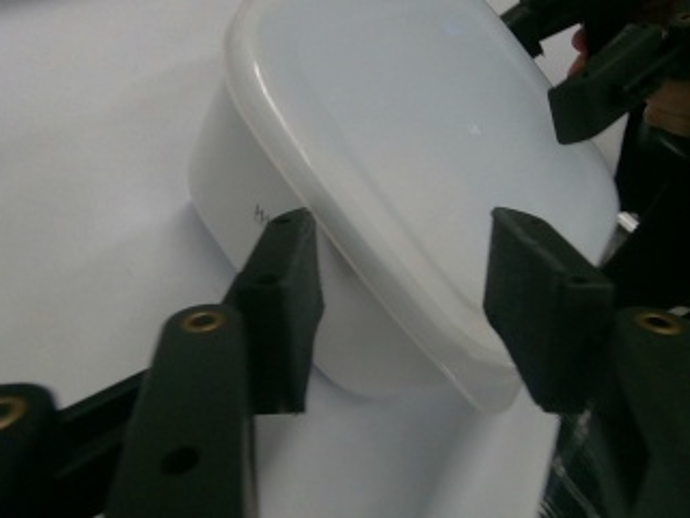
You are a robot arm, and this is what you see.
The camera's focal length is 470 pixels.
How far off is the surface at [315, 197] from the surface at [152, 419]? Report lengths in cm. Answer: 6.0 cm.
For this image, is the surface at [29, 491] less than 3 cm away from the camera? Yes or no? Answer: No.
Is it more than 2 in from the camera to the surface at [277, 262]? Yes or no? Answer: Yes.
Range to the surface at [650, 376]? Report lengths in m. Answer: 0.059 m.
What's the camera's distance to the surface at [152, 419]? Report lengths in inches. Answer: 2.2 in.
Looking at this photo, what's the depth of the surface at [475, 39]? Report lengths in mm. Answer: 175 mm.
